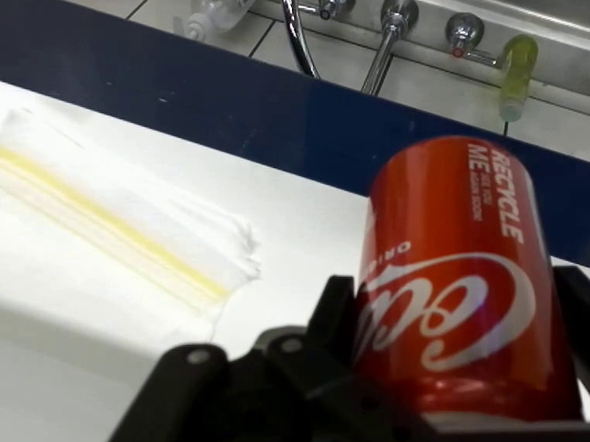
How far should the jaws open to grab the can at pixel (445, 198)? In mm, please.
52
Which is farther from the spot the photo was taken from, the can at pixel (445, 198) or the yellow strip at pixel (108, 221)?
yellow strip
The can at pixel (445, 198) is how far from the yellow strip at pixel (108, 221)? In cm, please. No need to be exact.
23
